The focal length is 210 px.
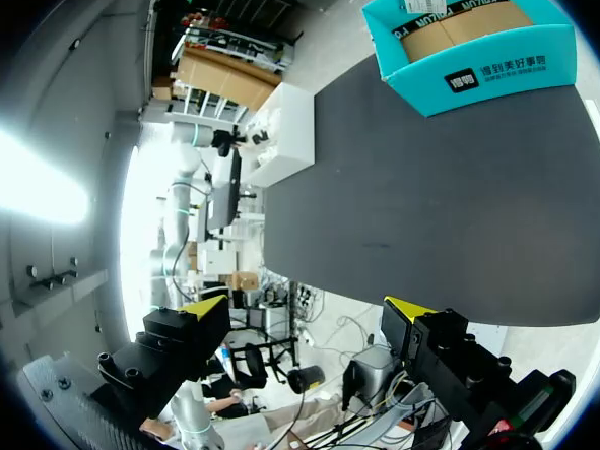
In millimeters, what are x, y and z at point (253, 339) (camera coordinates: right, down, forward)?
(-591, 1425, 2367)

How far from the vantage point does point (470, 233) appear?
29.1cm

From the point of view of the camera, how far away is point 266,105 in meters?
0.777

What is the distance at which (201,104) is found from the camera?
4002 mm

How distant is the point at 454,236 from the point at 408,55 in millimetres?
448

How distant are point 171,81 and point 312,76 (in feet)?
11.168

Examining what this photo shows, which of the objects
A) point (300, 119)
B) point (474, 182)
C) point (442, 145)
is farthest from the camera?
point (300, 119)

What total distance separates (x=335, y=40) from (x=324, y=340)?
10.840ft

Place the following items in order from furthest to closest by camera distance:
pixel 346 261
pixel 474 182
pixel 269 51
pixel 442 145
pixel 269 51
pixel 346 261
pixel 442 145
pixel 474 182

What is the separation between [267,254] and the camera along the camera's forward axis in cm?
97.8

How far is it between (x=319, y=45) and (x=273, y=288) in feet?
10.526

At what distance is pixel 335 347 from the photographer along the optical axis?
1596 millimetres

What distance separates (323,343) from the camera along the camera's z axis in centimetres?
173.1

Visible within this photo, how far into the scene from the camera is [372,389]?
2.823ft

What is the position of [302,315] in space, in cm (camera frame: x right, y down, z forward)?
(1.5, 90.3, 202.2)

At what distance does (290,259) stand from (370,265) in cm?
37.3

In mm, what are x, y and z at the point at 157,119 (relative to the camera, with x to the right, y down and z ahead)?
(-3483, -2553, 3931)

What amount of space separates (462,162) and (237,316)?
2.304 metres

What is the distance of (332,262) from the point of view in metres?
0.604

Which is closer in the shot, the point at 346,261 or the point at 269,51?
the point at 346,261

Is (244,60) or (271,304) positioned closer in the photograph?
(271,304)

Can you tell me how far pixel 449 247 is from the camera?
32.6 cm

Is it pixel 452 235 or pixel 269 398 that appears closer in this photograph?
pixel 452 235
